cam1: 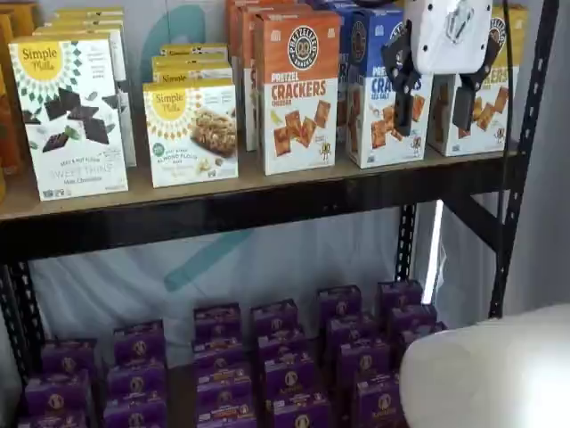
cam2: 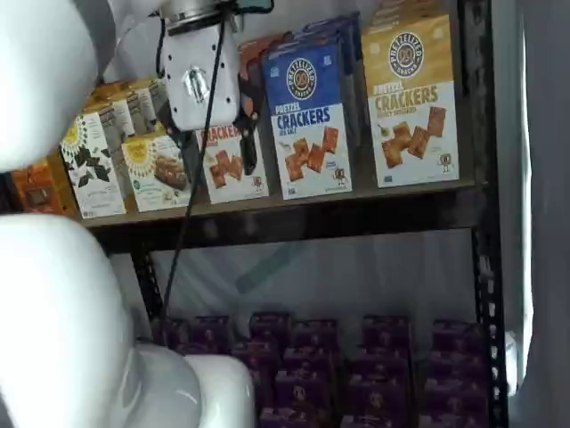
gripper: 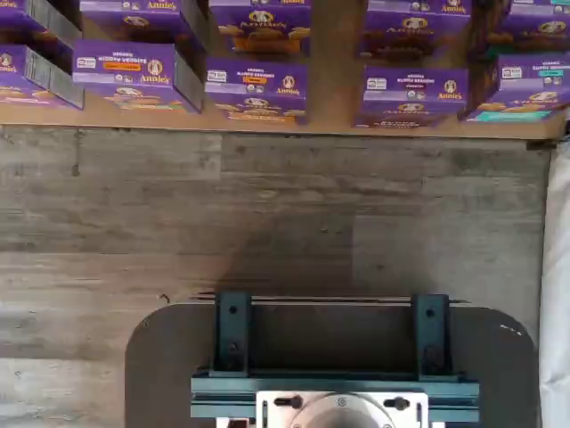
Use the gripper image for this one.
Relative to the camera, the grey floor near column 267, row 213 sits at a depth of 39.7 inches.
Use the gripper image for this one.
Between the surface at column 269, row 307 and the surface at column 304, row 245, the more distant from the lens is the surface at column 304, row 245.
